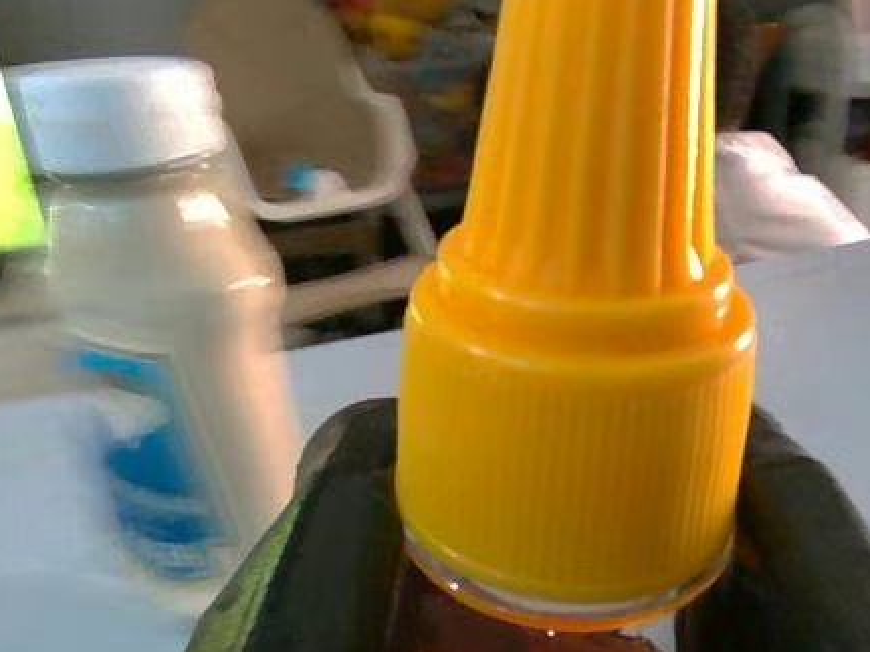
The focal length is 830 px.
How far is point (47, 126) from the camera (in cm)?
17.3
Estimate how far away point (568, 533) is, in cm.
6.0
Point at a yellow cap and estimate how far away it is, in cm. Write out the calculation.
Pixel: (580, 352)
Endpoints: (440, 251), (730, 265)
Size in pixels = √((730 - 440)² + (265 - 251)²) = 290 px
True size ≈ 2.2 cm
Distance = focal length × true size / size in pixels = 830 × 2.2 / 290 = 6.3 cm
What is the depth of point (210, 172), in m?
0.19
